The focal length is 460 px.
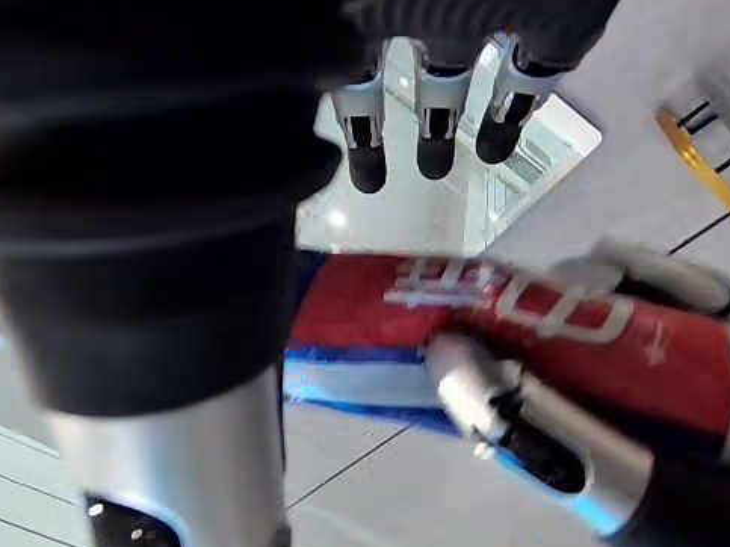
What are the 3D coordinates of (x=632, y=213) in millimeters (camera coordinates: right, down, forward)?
(351, -79, 590)

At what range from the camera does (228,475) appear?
0.07m

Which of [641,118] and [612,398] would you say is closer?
[612,398]

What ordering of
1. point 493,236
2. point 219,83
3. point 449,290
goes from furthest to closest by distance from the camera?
point 493,236 > point 449,290 > point 219,83

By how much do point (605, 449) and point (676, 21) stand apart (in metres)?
0.53

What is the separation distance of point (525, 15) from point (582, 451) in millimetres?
88

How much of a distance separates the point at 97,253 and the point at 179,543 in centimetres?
5.2

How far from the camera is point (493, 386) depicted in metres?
0.11

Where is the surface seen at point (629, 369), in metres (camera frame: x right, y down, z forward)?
(0.065, 0.024, 0.110)

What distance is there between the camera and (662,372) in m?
0.11

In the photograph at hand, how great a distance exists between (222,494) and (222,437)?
1.1 cm

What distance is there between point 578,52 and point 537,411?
7.6 centimetres

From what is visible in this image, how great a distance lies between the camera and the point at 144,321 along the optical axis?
0.185 ft

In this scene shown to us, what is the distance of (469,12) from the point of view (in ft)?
0.22

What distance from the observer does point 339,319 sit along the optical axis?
0.14m

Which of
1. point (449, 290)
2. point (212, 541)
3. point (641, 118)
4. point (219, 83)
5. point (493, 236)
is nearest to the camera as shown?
point (219, 83)

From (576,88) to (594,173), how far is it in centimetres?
11.1

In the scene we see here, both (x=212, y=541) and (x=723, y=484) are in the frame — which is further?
(x=723, y=484)

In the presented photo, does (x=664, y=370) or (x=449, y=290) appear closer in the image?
(x=664, y=370)

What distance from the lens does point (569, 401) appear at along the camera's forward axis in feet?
0.36

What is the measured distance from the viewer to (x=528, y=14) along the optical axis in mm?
70

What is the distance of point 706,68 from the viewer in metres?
0.47

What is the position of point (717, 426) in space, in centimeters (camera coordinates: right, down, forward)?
(8.1, 3.5, 10.2)
